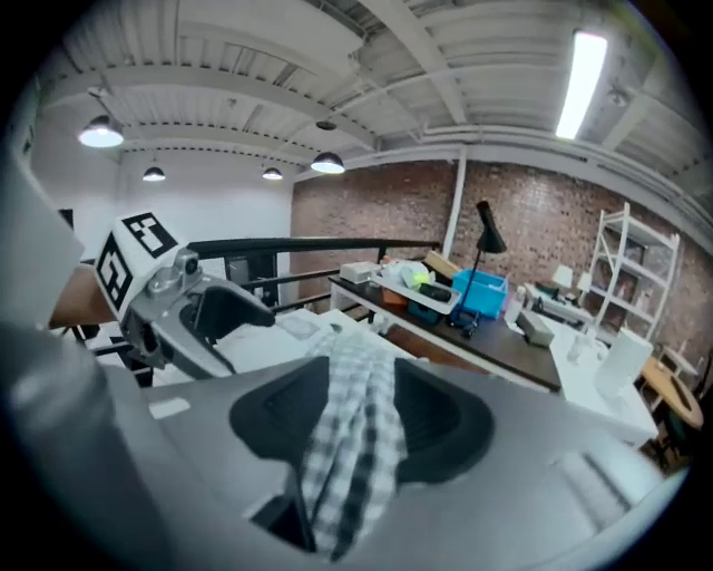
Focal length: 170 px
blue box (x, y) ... (479, 296)
